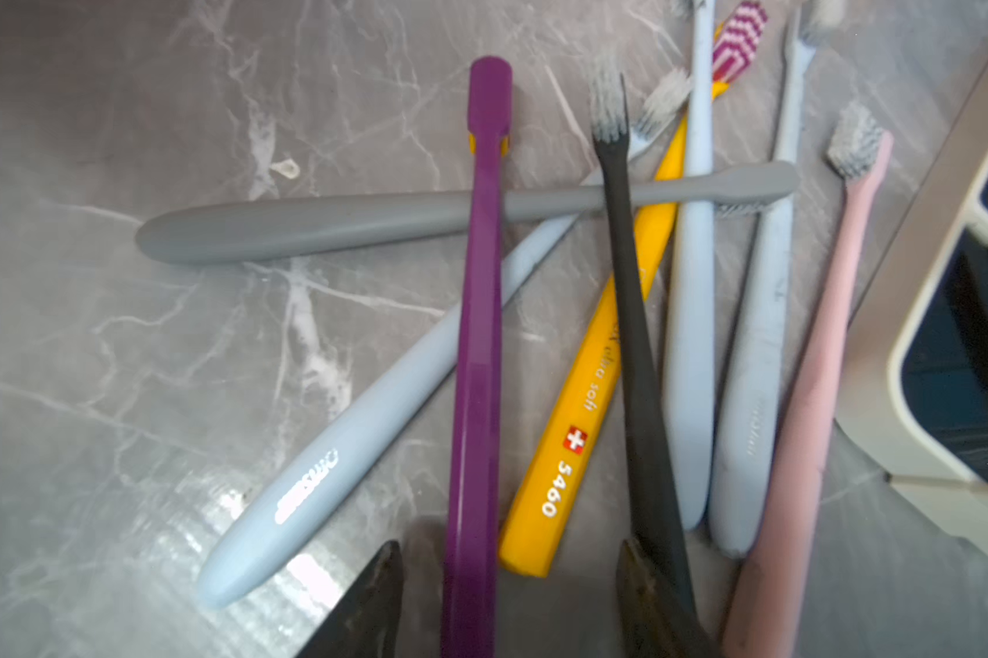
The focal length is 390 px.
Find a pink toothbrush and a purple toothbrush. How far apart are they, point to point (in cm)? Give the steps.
Pink toothbrush: at (761, 627), depth ≈ 9.4 cm
Purple toothbrush: at (474, 470), depth ≈ 9.0 cm
Gap in the image plane ≈ 7.8 cm
Depth gap = 9.4 − 9.0 = 0.4 cm
Straight-line distance = √(gap in the image plane² + depth gap²) = √(7.8² + 0.4²) = 7.8 cm
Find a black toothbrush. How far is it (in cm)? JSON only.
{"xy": [657, 520], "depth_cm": 9.0}
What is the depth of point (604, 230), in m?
0.125
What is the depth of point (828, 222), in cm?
13.4
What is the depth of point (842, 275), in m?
0.125
